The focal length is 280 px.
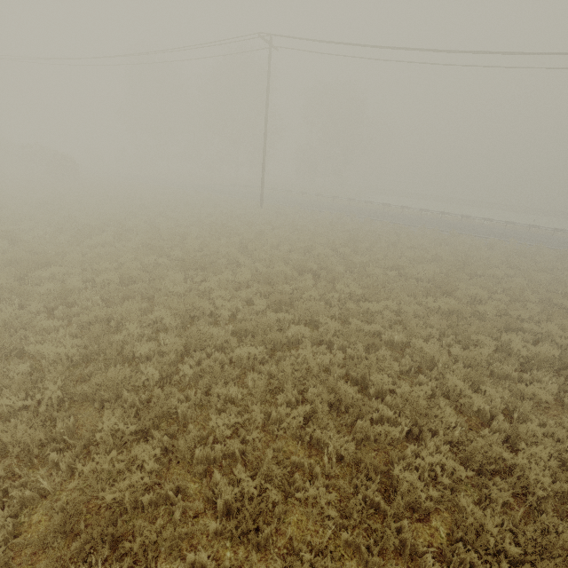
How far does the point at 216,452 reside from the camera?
4.48 m

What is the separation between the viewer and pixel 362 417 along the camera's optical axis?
5449mm

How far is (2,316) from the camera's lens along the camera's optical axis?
665 cm

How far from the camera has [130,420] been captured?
464cm

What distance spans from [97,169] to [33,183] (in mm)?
22126

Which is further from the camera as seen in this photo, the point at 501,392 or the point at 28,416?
the point at 501,392

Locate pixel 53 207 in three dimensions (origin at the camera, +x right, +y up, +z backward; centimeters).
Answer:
(-1403, 468, -1730)

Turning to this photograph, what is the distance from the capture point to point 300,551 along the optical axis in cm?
350

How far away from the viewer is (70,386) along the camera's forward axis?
526cm

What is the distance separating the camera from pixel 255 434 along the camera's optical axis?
4.73 meters

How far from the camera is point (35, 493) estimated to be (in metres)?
3.84

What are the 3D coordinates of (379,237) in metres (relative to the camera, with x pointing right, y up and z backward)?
(6.55, 3.20, -19.50)

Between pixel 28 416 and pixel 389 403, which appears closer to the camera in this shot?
pixel 28 416

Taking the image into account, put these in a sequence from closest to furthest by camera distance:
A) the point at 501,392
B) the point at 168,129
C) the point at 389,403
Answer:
the point at 389,403 < the point at 501,392 < the point at 168,129

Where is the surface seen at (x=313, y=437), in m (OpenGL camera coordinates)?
(0.51, -2.62, -4.86)

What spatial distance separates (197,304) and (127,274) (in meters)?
3.18

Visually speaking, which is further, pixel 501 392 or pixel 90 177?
pixel 90 177

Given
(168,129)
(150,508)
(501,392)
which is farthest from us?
(168,129)

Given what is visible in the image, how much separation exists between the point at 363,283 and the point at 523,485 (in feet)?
24.4
